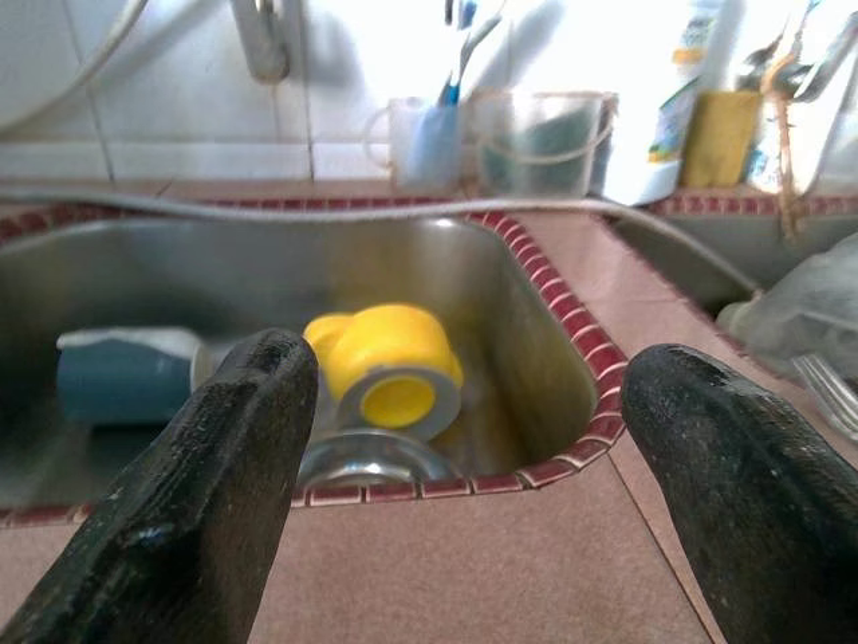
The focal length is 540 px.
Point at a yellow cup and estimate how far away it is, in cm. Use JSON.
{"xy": [389, 336], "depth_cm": 40.7}
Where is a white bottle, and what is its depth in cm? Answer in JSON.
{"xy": [638, 164], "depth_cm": 47.0}
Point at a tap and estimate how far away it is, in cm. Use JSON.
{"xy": [260, 30], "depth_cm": 41.0}
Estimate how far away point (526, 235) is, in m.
0.426
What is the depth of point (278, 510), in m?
0.081
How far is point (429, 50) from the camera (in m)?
0.497
